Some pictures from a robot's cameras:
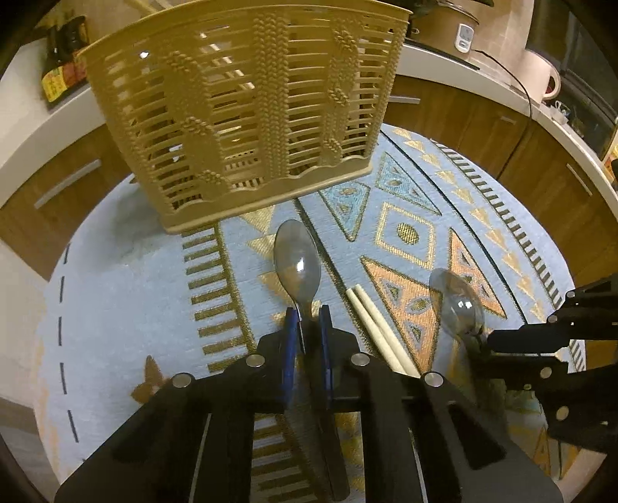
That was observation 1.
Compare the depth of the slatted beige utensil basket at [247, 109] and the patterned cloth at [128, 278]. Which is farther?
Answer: patterned cloth
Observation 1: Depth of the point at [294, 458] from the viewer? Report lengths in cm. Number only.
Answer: 9.2
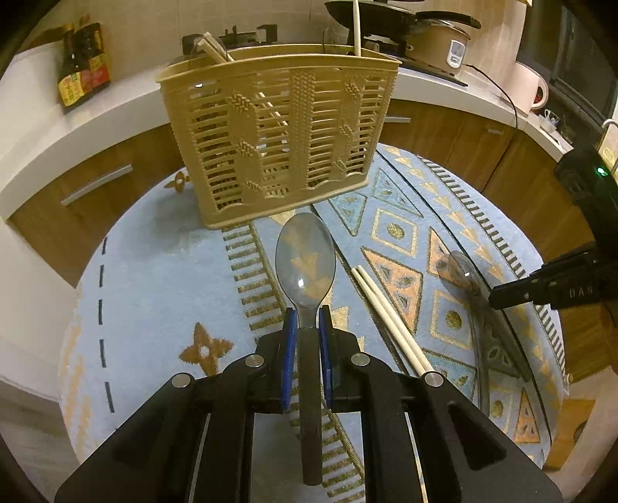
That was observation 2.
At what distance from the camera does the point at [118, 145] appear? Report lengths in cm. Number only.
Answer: 20.8
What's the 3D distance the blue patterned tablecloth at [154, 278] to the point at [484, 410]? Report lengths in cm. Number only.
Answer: 31.6
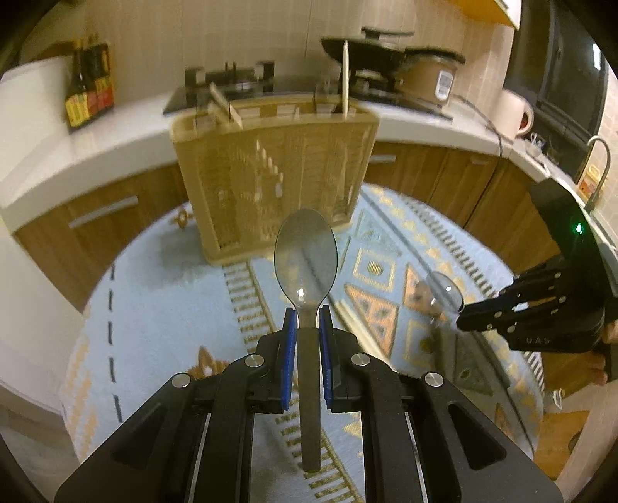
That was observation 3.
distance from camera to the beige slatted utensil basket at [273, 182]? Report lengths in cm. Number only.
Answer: 19.7
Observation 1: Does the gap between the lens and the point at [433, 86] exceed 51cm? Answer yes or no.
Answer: No
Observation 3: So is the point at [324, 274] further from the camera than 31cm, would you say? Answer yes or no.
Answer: No
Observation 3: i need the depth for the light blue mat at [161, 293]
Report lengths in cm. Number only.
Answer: 21.4
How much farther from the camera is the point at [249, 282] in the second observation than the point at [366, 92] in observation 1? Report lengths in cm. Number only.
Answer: 6.1
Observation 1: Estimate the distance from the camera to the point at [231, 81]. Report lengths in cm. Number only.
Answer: 8.9
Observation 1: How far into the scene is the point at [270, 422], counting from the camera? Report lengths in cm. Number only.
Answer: 10.2
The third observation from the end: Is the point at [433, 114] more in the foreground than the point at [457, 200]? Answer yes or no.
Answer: No
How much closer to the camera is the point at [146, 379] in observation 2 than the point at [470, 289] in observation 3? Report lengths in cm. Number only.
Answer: 12.0
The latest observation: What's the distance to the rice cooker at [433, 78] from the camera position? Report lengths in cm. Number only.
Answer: 64.7
